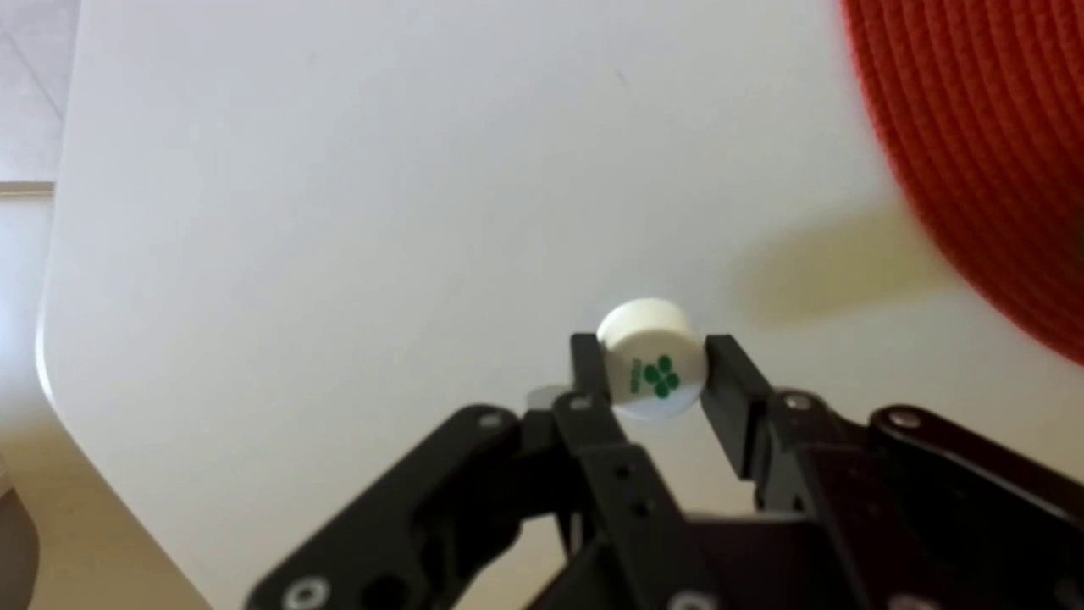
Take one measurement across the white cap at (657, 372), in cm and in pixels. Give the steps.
Physical size ≈ 3.2 cm
Opposite edges: (640, 299), (667, 413)
Size in the image = √((667 - 640)² + (413 - 299)²) = 117 px
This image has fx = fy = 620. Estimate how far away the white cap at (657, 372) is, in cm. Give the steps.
Depth = focal length × physical size / size in the image = 620 × 3.2 / 117 = 17.0 cm
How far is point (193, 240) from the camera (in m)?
0.185
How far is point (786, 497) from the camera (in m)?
0.109
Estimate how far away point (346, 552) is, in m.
0.086
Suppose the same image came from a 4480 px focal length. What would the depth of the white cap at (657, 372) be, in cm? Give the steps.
Depth = focal length × physical size / size in the image = 4480 × 3.2 / 117 = 122.5 cm
